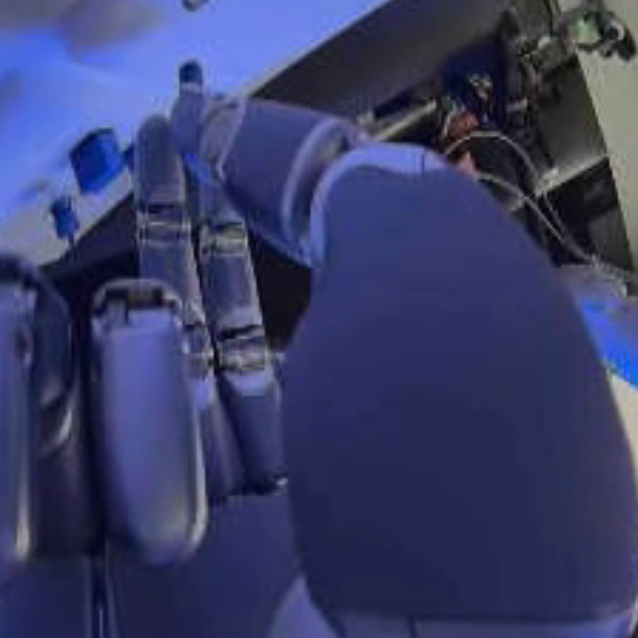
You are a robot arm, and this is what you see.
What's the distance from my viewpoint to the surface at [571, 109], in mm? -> The surface at [571, 109] sits about 1217 millimetres away.
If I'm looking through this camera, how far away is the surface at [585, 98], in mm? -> 1205 millimetres.
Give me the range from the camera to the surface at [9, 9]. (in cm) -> Roughly 6.6 centimetres.
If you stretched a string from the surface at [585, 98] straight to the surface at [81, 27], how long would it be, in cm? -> Roughly 170.7 centimetres.
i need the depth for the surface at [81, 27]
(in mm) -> 90 millimetres, roughly.
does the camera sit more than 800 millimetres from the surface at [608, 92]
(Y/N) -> Y
